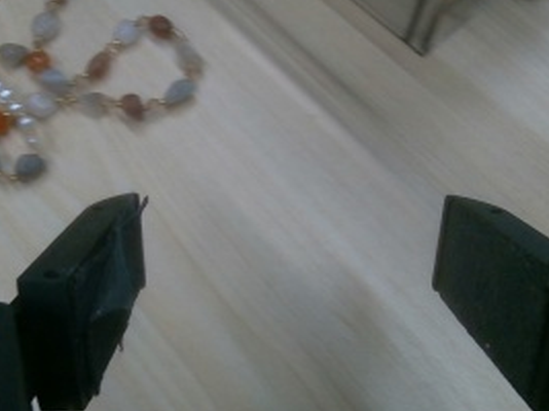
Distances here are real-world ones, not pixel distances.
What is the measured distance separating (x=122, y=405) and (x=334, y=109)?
0.376 feet

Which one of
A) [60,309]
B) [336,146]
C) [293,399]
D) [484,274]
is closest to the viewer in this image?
[60,309]

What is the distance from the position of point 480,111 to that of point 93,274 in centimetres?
14.3

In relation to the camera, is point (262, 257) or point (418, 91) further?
point (418, 91)

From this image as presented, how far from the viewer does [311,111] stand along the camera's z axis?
157 mm

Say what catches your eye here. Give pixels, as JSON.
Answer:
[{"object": "bracelet", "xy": [54, 81]}]

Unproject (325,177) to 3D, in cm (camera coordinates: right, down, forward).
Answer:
(1.7, -0.9, 14.8)

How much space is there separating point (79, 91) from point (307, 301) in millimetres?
107

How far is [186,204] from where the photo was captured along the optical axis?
5.59 inches

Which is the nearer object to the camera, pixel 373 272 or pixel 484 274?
pixel 484 274

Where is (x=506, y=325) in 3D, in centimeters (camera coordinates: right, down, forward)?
(4.0, 2.1, 7.9)

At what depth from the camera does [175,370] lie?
125mm

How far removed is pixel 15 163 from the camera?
0.143 meters

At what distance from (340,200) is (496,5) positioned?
0.354ft

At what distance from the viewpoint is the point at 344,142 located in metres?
0.153

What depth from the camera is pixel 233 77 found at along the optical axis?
6.29 inches

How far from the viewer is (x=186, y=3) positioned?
0.171 metres

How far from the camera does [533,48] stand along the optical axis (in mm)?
173
